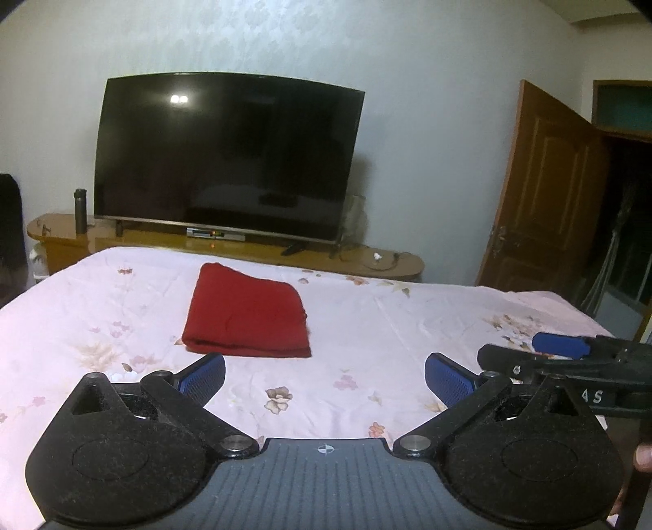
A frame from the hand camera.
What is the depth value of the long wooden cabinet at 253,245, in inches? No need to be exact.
54 in
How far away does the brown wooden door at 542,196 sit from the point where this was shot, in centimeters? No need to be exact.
154 cm
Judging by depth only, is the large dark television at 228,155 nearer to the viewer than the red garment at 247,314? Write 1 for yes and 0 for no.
0
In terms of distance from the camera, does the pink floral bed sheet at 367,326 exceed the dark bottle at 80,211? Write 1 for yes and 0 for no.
0
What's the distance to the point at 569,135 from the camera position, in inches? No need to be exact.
54 in
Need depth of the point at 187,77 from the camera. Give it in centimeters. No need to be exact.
102 cm
